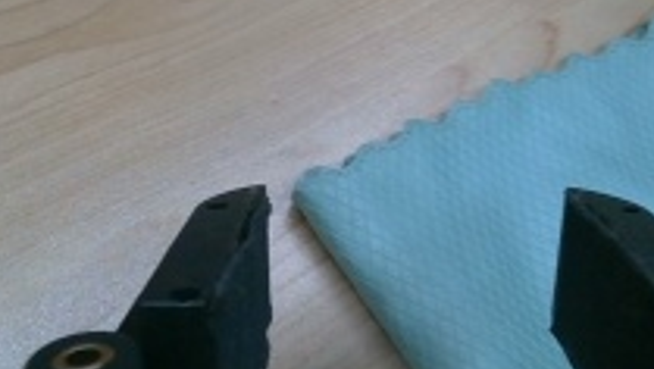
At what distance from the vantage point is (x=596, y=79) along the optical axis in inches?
6.92

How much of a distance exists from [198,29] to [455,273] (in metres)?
0.086

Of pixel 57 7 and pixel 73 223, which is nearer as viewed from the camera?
pixel 73 223

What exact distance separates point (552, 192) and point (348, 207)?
0.050m

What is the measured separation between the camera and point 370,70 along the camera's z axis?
0.562 feet

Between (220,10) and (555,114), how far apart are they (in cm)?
8.8

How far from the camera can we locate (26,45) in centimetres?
16.0

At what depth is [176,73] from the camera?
162mm

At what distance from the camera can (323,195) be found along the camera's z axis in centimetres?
14.5

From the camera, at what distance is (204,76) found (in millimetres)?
163

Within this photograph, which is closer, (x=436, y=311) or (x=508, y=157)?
(x=436, y=311)

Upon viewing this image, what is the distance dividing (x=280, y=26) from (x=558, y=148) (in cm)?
7.6

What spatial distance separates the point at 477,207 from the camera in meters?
0.150

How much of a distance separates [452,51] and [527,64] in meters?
0.021

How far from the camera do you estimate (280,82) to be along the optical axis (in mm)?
165

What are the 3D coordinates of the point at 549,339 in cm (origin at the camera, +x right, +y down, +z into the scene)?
(4.4, 3.1, 13.2)

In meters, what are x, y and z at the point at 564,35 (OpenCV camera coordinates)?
(0.066, -0.041, 0.187)

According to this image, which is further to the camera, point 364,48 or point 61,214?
point 364,48

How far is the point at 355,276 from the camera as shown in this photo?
0.140 m

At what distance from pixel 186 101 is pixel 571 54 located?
0.335 feet

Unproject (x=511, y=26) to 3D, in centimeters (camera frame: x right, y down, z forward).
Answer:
(5.1, -4.3, 18.5)
